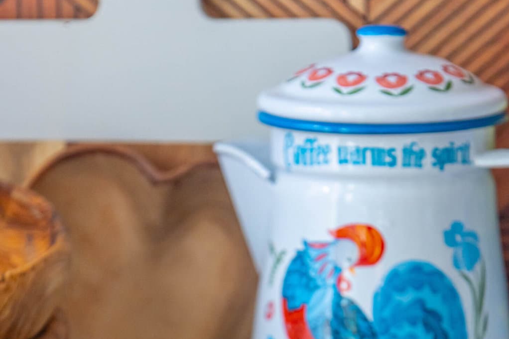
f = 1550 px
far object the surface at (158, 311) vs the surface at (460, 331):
surface at (158, 311)
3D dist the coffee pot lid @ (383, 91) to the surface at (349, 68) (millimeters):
26
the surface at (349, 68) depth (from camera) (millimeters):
730
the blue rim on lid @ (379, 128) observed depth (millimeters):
711
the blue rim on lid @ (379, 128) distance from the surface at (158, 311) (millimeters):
234
